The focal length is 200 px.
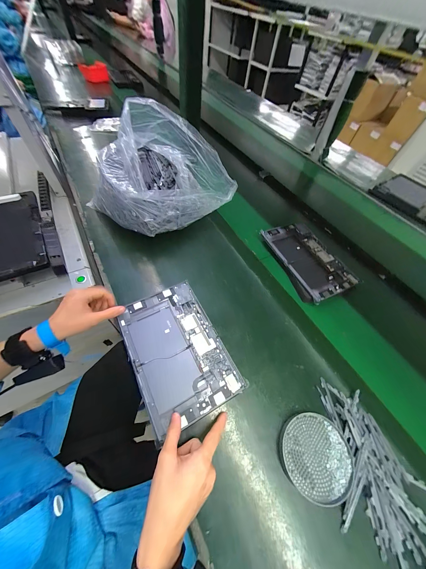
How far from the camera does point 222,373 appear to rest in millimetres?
370

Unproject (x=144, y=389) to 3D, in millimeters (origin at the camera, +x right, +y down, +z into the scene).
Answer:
(-120, 184, 345)

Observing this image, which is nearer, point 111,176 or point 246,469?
point 246,469

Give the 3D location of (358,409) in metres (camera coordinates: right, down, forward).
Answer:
(0.271, 0.231, 0.365)

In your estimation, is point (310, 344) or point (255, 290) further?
point (255, 290)

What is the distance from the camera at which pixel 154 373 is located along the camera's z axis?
1.194ft

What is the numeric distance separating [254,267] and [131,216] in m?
0.34

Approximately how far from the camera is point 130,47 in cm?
157.3

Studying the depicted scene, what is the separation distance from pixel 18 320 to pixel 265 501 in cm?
60.7

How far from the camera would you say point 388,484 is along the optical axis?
12.30 inches

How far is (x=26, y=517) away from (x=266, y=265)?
0.57 m

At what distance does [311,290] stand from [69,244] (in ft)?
2.25

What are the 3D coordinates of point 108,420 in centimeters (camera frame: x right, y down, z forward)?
(-25.1, 32.6, 47.3)

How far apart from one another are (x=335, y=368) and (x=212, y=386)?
259mm

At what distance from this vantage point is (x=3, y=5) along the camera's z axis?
1.21 metres

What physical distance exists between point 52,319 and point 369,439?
594 mm

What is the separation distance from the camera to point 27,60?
1.20 m

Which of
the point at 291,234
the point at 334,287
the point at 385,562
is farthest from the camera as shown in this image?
the point at 291,234

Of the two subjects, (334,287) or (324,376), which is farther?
(334,287)

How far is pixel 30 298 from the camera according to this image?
1.553 ft

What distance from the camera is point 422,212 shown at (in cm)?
75.9

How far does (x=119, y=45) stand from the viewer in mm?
1510

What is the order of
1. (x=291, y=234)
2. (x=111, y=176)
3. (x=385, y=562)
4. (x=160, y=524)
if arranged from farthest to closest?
1. (x=291, y=234)
2. (x=111, y=176)
3. (x=385, y=562)
4. (x=160, y=524)
